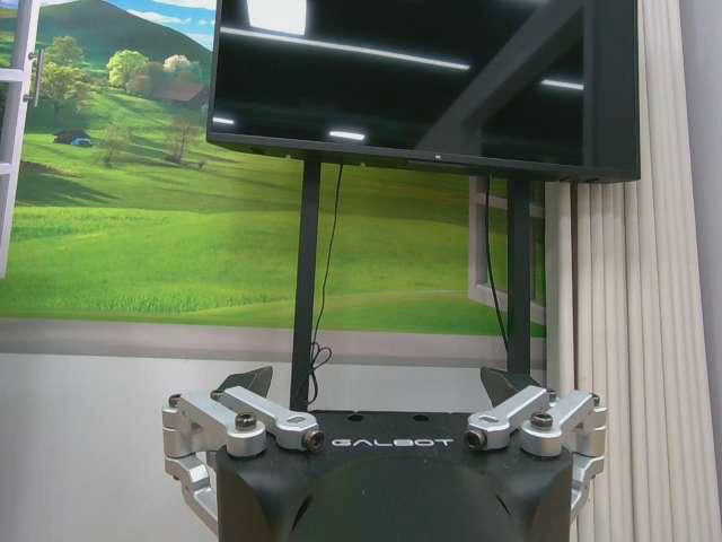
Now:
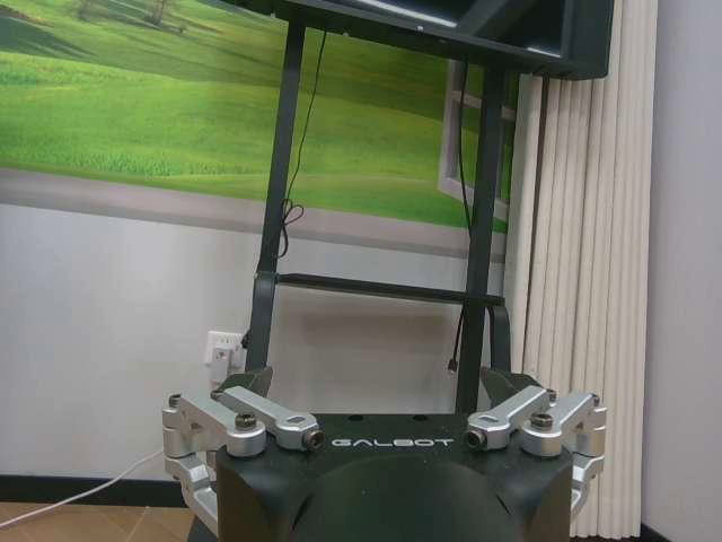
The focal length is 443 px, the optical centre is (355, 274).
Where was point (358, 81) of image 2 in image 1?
[378, 196]
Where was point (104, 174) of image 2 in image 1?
[133, 315]
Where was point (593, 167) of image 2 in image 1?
[634, 269]
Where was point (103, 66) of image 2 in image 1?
[128, 208]
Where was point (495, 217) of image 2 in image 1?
[532, 321]
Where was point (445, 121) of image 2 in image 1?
[470, 227]
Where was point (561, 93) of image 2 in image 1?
[591, 195]
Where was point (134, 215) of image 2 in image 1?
[164, 353]
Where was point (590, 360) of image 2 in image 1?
[652, 483]
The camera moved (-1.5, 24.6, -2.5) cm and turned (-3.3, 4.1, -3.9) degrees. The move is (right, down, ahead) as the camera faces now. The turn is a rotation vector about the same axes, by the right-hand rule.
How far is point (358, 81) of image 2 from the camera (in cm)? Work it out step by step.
Same point in image 1: (378, 196)
Lens distortion: small
With the camera's turn undone = (378, 196) rotated by (3.3, -4.1, 3.9) degrees = (353, 170)
Parallax in y = 170 - 81 = 89 px
Pixels from centre = 170 - 274 = -104 px
Depth = (focal length * move down - pixels from centre * move ahead) / parallax = (443 * 24.6 - (-104) * (-2.5)) / 89 = (10897.8 - 260) / 89 = 10637.8 / 89 = 119.5 cm
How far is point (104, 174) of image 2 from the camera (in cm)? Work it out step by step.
Same point in image 1: (133, 315)
Lens distortion: small
With the camera's turn undone = (133, 315) rotated by (3.3, -4.1, 3.9) degrees = (91, 274)
Parallax in y = 274 - 174 = 100 px
Pixels from centre = 274 - 274 = 0 px
Depth = (focal length * move down - pixels from centre * move ahead) / parallax = (443 * 24.6 - 0 * (-2.5)) / 100 = (10897.8 - 0) / 100 = 10897.8 / 100 = 109.0 cm
